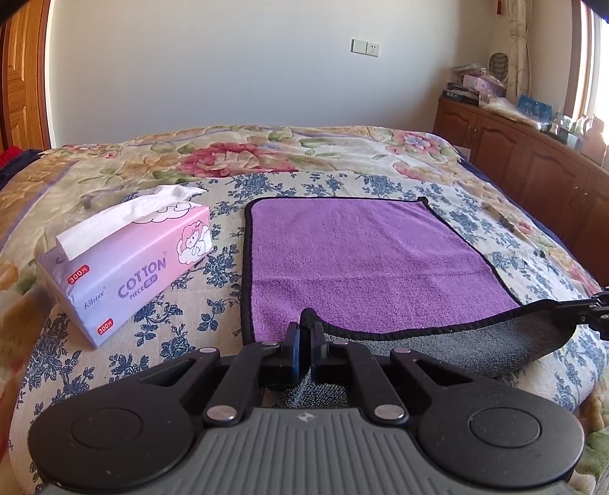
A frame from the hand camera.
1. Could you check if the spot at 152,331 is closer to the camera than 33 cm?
Yes
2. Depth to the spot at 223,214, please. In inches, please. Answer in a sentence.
The spot at 223,214 appears at a camera distance of 14.2 in.
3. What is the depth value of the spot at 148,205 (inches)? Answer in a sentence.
The estimated depth of the spot at 148,205 from the camera is 7.6 in.
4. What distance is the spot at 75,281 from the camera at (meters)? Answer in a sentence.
Along the camera's viewing axis, the spot at 75,281 is 0.147 m out.
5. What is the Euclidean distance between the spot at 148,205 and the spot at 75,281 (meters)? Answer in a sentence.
The spot at 148,205 and the spot at 75,281 are 0.082 m apart.
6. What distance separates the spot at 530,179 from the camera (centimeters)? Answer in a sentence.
From the viewpoint of this photo, the spot at 530,179 is 100.8 cm away.
